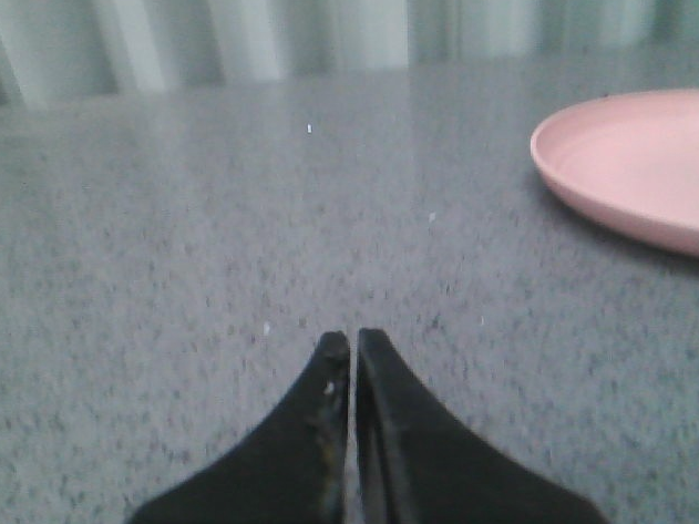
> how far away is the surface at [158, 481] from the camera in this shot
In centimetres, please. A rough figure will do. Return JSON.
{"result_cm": 17}
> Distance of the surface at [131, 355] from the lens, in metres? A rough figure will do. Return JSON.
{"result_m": 0.23}
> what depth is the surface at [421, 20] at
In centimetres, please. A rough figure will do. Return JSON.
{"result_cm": 64}
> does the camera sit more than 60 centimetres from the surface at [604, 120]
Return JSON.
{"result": false}
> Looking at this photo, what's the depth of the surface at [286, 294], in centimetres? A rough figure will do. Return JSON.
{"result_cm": 25}
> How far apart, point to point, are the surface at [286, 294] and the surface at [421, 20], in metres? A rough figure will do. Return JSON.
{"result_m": 0.50}
